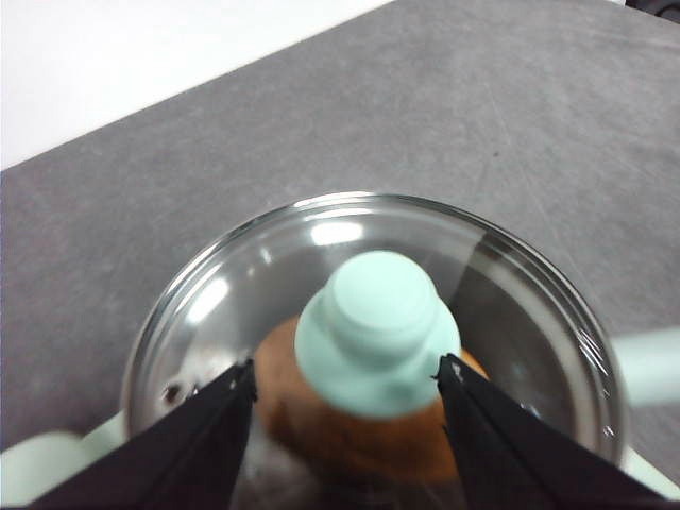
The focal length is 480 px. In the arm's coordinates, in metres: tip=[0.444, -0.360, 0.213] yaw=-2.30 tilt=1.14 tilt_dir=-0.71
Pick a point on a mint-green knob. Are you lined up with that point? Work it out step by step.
Mint-green knob: at (372, 330)
Going straight down, the gripper lands at: (354, 398)
Offset right in the picture ≈ 0.005 m
Offset up in the picture ≈ 0.007 m
Picture right, in the arm's axes = (cos(yaw), sin(yaw)) = (cos(-2.30), sin(-2.30)) = (-0.666, -0.746)
Picture up, in the arm's axes = (-sin(yaw), cos(yaw)) = (0.746, -0.666)
Move = offset right · picture right + offset up · picture up = 0.005 · (-0.666, -0.746) + 0.007 · (0.746, -0.666) = (0.002, -0.008) m
Target = tip + move = (0.444, -0.360) + (0.002, -0.008) = (0.446, -0.368) m
Length of the move = √(0.002² + (-0.008)²) = 0.008 m
Lined up (within 0.02 m)? 0.008 < 0.02, so yes
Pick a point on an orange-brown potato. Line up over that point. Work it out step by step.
Orange-brown potato: at (356, 440)
Going straight down, the gripper lands at: (354, 398)
Offset right in the picture ≈ 0.000 m
Offset up in the picture ≈ -0.003 m
Picture right, in the arm's axes = (cos(yaw), sin(yaw)) = (cos(-2.30), sin(-2.30)) = (-0.666, -0.746)
Picture up, in the arm's axes = (-sin(yaw), cos(yaw)) = (0.746, -0.666)
Move = offset right · picture right + offset up · picture up = 0.000 · (-0.666, -0.746) + (-0.003) · (0.746, -0.666) = (-0.002, 0.002) m
Target = tip + move = (0.444, -0.360) + (-0.002, 0.002) = (0.442, -0.358) m
Length of the move = √((-0.002)² + 0.002²) = 0.003 m
Lined up before moving (within 0.02 m)? 0.003 < 0.02, so yes
